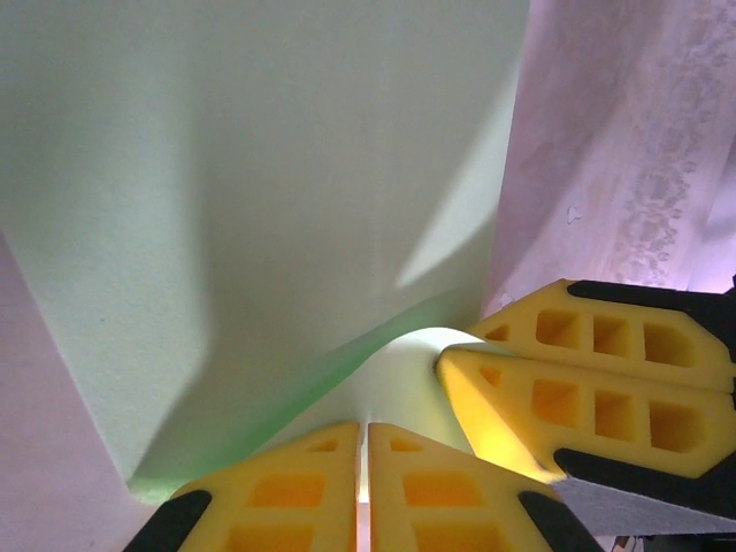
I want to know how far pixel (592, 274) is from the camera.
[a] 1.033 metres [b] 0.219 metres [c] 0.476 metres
[b] 0.219 metres
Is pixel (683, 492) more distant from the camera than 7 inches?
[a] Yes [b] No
[b] No
